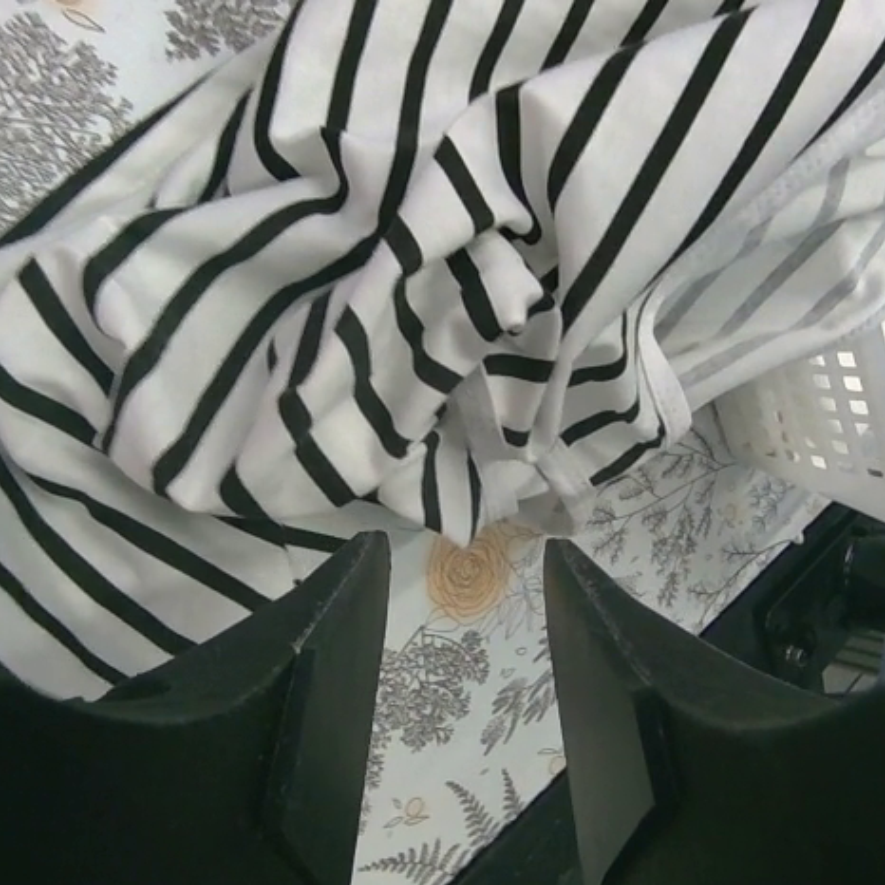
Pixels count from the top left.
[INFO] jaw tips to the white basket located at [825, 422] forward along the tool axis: 0.123 m
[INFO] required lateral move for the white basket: Right
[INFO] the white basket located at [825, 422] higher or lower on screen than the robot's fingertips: Higher
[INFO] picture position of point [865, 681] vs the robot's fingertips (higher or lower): Lower
